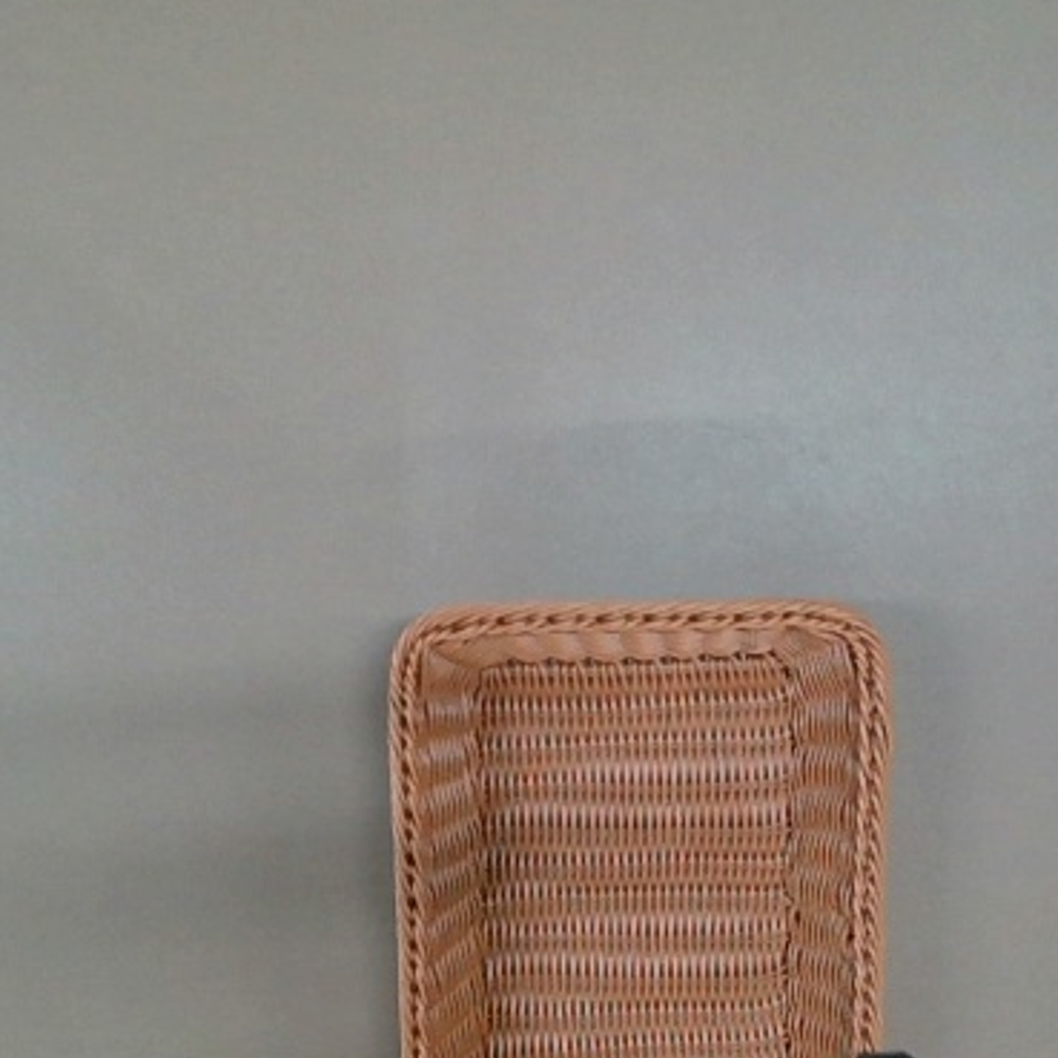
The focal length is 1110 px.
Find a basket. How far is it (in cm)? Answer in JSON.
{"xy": [431, 927], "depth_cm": 56.8}
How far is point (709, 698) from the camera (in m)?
0.59
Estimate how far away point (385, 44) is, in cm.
56.2
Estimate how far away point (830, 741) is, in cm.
56.7
